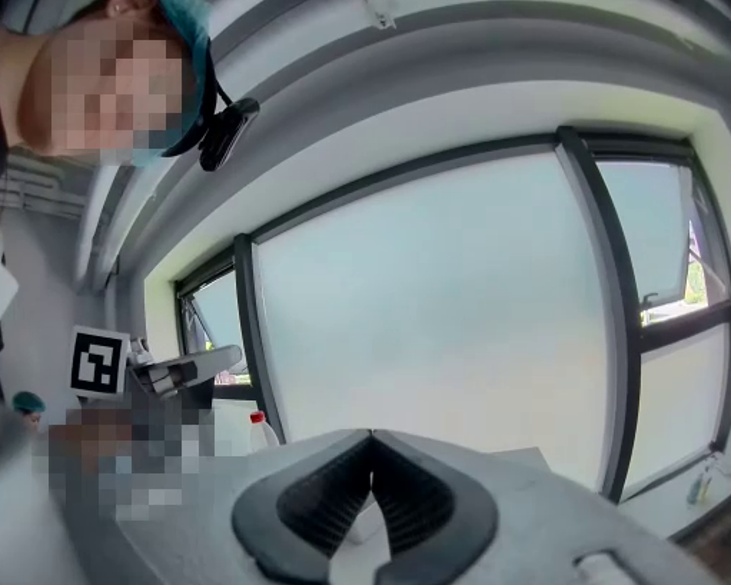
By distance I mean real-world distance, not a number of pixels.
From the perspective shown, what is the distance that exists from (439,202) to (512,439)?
1.041 metres

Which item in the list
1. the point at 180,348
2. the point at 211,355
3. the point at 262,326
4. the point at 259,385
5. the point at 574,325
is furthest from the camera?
the point at 180,348

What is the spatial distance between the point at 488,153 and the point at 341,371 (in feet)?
3.753

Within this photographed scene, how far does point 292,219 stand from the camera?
1.052 m

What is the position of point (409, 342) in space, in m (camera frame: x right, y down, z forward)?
(0.182, 0.204, 0.855)

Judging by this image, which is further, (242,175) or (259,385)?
(259,385)

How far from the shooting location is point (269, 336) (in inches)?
44.66

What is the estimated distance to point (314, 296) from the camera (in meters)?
1.048

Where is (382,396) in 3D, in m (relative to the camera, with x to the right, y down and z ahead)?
(0.074, 0.458, 0.876)

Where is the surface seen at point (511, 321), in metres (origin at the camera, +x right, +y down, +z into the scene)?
(0.552, 0.097, 0.714)

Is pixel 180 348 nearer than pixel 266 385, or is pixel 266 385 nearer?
pixel 266 385

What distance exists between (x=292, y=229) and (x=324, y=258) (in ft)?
0.905

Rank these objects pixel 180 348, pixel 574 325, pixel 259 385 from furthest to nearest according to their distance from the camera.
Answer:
pixel 180 348
pixel 259 385
pixel 574 325

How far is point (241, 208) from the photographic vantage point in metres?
0.907

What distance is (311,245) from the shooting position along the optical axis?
1.082 meters

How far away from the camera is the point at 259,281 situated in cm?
117.6

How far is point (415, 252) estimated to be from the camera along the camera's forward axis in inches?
34.71

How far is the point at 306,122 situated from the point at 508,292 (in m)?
0.985

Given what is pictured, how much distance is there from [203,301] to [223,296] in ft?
0.963

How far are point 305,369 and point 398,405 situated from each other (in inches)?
19.68

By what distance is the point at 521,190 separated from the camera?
735 mm

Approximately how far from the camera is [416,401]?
0.818m

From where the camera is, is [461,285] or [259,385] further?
[259,385]
